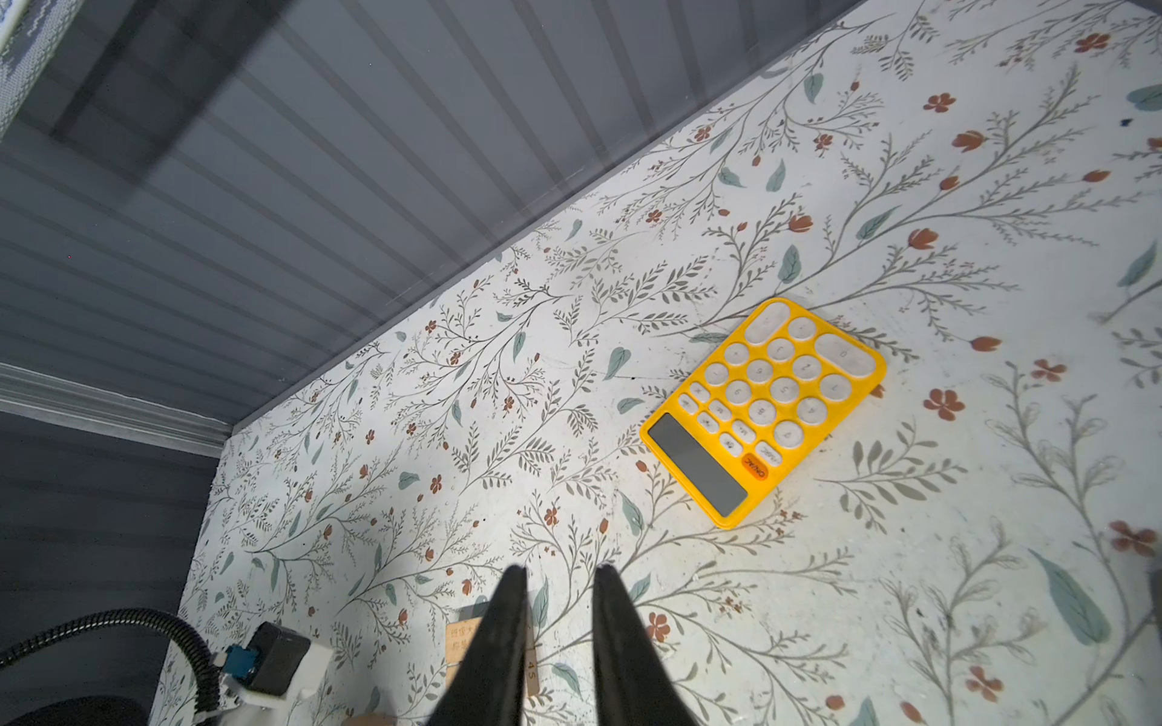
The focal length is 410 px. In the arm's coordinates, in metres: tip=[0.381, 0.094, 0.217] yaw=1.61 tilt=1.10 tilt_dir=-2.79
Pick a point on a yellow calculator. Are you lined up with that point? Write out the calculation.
Yellow calculator: pixel (763, 411)
Spot straight below the gripper: (734, 603)
Error right in the image ≈ 0.044 m
Error up in the image ≈ 0.100 m
Image right, in the arm's axes = (cos(yaw), sin(yaw)) = (cos(1.61), sin(1.61)) = (-0.039, 0.999)
Image up, in the arm's axes = (-sin(yaw), cos(yaw)) = (-0.999, -0.039)
Move = error right · image right + error up · image up = 0.044 · (-0.039, 0.999) + 0.100 · (-0.999, -0.039) = (-0.102, 0.040) m
Target = tip + move = (0.381, 0.094) + (-0.102, 0.040) = (0.279, 0.134) m
Distance to move = √((-0.102)² + 0.040²) = 0.110 m
Lined up (within 0.02 m)? 0.110 ≥ 0.02, so no
